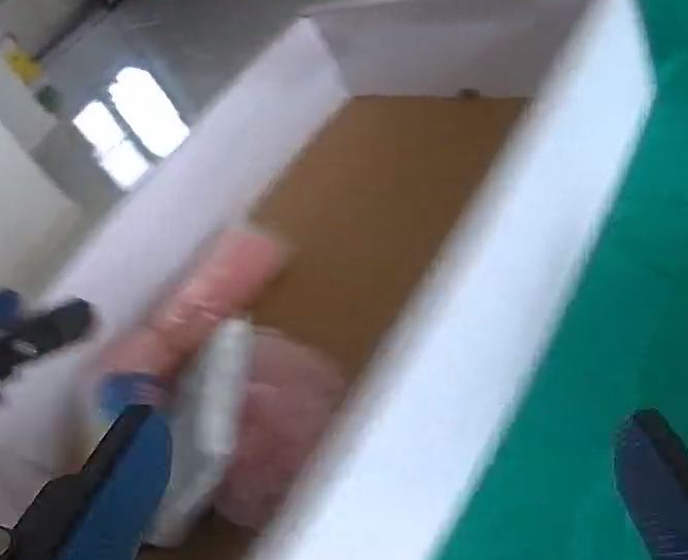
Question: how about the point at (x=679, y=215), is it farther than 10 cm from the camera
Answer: Yes

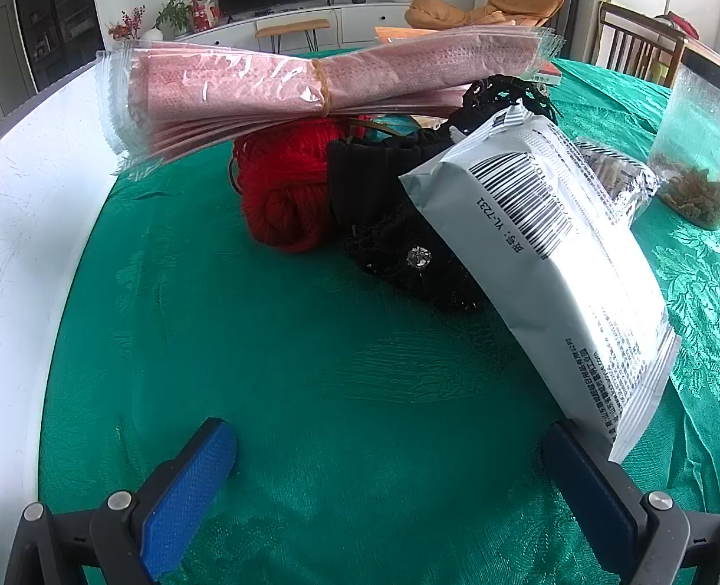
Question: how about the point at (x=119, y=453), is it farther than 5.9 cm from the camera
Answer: Yes

